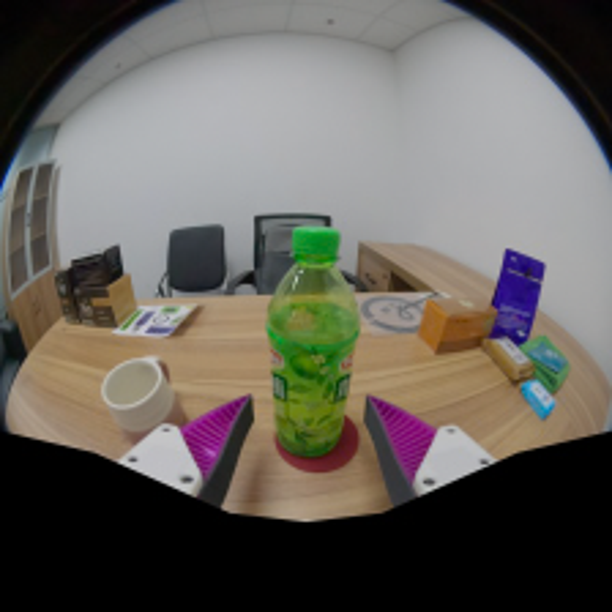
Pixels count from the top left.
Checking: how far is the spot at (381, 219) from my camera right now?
about 1533 mm
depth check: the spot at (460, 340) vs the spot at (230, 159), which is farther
the spot at (230, 159)
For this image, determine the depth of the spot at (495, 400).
about 241 mm
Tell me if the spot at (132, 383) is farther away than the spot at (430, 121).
no
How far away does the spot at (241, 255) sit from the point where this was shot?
about 1519 mm
